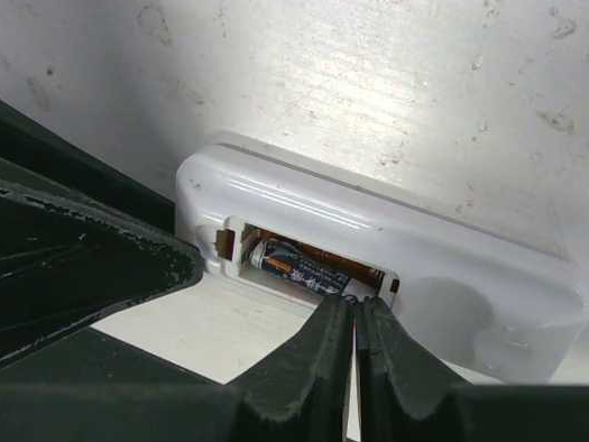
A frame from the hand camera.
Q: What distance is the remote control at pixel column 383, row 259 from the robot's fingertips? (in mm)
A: 18 mm
